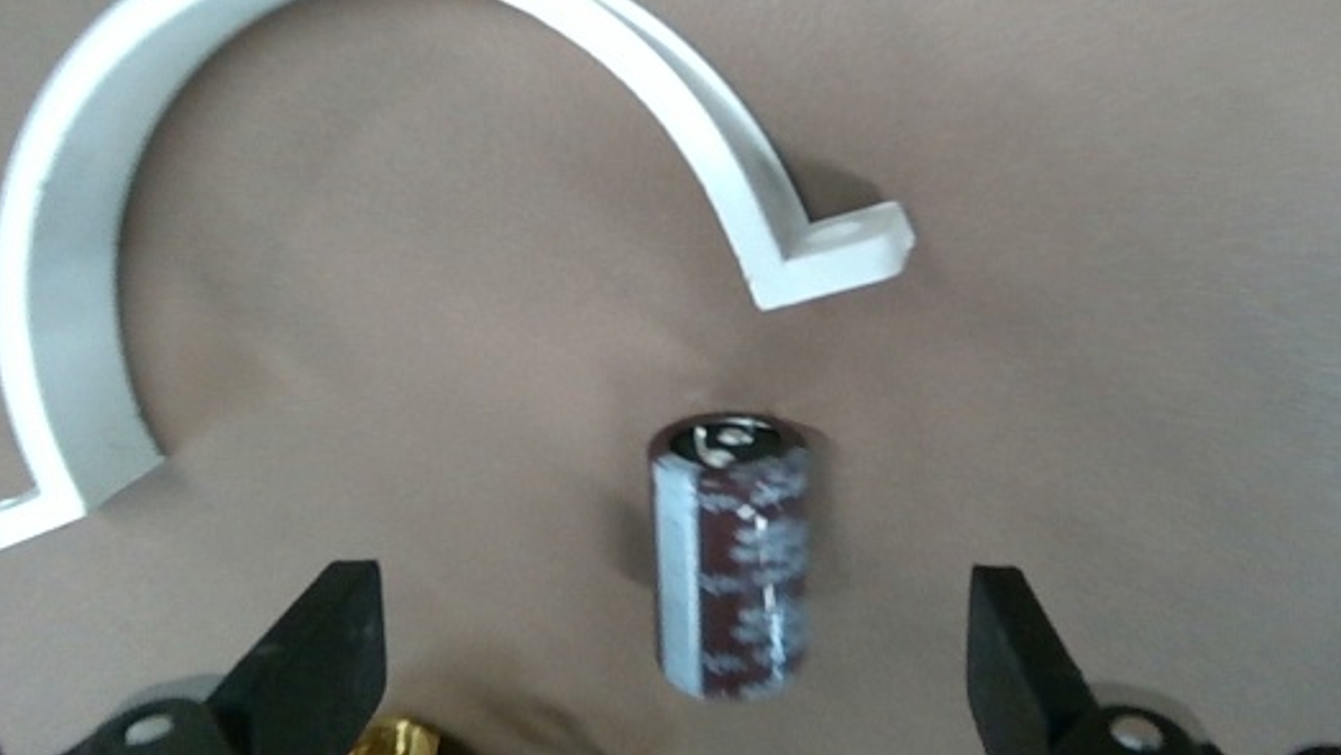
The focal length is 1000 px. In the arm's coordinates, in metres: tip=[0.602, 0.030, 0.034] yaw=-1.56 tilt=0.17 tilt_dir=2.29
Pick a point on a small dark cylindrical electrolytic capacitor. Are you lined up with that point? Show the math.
Small dark cylindrical electrolytic capacitor: pixel (733, 556)
Spot straight below the gripper: (691, 570)
Gap right in the image: about 0.007 m
Gap up in the image: about 0.002 m
Image right, in the arm's axes = (cos(yaw), sin(yaw)) = (cos(-1.56), sin(-1.56)) = (0.011, -1.000)
Image up, in the arm's axes = (-sin(yaw), cos(yaw)) = (1.000, 0.011)
Move = gap right * image right + gap up * image up = 0.007 * (0.011, -1.000) + 0.002 * (1.000, 0.011) = (0.002, -0.007) m
Goal = tip + move = (0.602, 0.030) + (0.002, -0.007) = (0.604, 0.023) m
Length of the move = sqrt(0.002^2 + (-0.007)^2) = 0.007 m
Lined up (within 0.02 m)? 0.007 < 0.02, so yes
